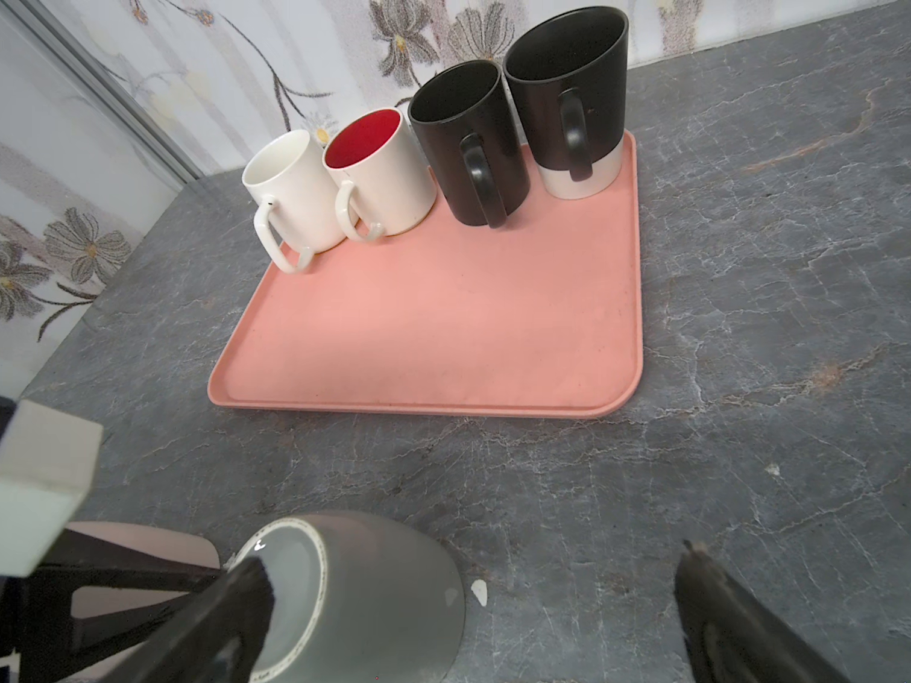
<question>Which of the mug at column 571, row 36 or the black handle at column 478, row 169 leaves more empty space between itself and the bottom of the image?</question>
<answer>the mug</answer>
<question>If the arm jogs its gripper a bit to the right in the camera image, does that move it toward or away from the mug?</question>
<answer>toward</answer>
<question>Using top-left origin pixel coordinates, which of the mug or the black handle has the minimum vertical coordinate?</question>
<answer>the mug</answer>
